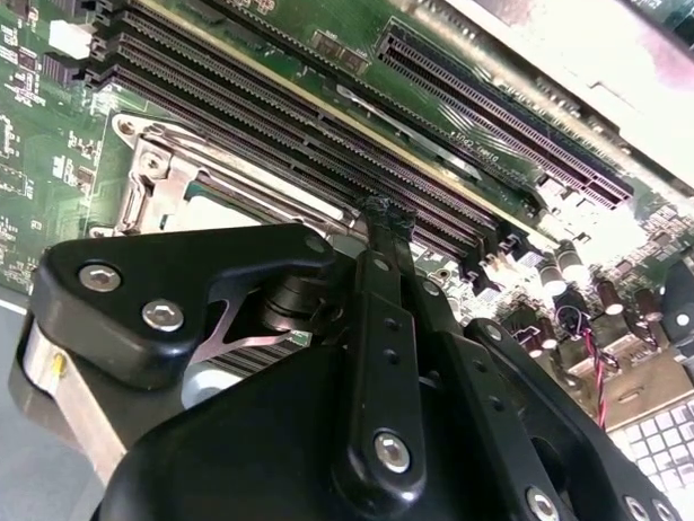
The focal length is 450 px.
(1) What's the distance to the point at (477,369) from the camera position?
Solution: About 0.089m from the camera.
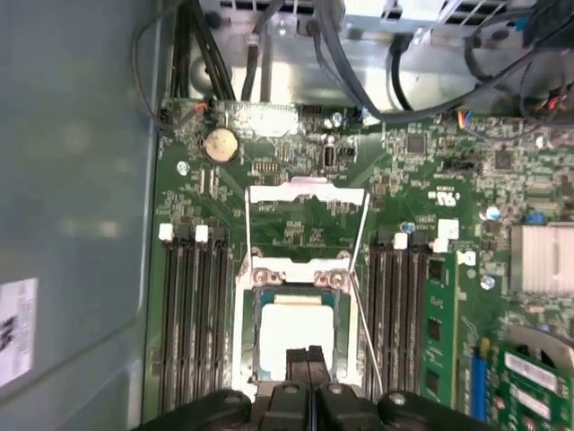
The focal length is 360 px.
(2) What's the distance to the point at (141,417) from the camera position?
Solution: About 0.212m from the camera.
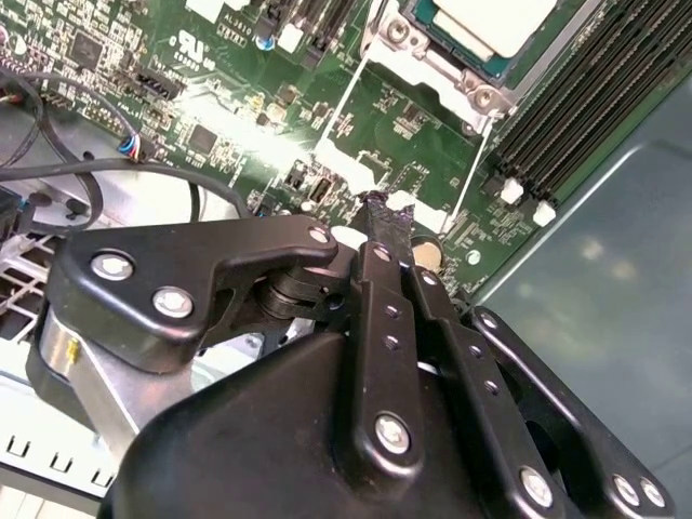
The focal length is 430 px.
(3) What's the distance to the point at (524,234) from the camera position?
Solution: About 0.221m from the camera.
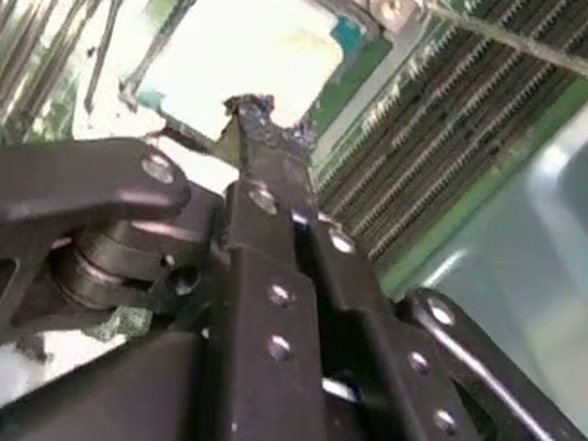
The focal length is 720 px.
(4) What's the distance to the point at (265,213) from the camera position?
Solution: About 0.119m from the camera.
